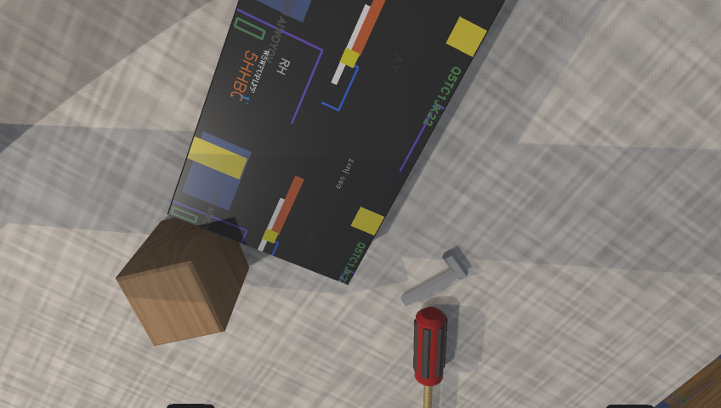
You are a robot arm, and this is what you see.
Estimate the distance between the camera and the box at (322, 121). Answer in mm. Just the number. 232
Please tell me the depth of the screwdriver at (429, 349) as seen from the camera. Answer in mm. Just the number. 313
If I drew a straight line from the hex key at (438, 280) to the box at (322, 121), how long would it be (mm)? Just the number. 133
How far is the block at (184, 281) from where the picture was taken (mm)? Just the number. 239
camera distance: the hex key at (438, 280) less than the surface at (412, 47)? nope
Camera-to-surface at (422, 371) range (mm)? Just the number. 323
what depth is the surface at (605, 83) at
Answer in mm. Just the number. 260
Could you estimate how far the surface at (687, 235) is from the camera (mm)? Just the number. 299
